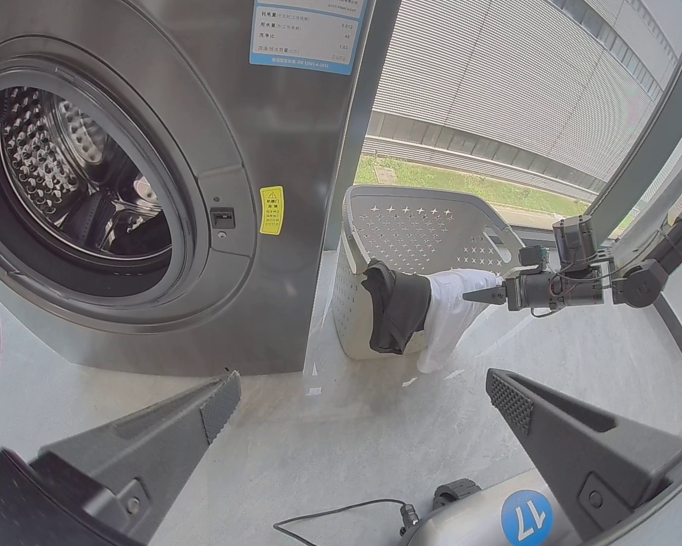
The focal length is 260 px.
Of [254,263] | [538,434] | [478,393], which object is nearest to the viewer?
[538,434]

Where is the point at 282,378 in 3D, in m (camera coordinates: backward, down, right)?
(-0.596, 0.246, -0.136)

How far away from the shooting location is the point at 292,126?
0.568 feet

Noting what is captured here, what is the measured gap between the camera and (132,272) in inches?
13.35

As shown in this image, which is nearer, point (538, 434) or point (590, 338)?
point (538, 434)

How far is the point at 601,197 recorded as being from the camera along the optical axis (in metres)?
0.95

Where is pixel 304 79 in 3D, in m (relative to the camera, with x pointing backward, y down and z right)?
(-0.146, -0.126, -0.026)

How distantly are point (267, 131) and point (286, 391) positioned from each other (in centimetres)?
55.5

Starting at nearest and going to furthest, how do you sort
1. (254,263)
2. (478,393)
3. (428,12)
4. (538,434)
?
(538,434)
(254,263)
(428,12)
(478,393)

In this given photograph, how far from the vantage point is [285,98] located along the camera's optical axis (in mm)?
155

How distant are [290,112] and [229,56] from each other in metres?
0.06

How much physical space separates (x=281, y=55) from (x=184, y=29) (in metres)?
0.06

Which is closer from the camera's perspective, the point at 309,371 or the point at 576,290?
the point at 576,290

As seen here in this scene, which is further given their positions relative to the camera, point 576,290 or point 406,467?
point 406,467

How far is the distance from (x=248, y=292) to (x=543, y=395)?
315 millimetres

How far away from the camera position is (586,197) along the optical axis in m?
0.95

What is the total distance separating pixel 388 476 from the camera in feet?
1.62

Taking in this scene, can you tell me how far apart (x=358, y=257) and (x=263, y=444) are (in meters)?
0.44

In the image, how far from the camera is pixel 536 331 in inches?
31.02

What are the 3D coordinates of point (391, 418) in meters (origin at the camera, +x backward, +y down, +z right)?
(-0.576, 0.340, 0.113)

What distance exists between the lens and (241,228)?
0.805 ft

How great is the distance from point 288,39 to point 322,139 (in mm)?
76

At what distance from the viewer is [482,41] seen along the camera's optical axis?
1.553ft
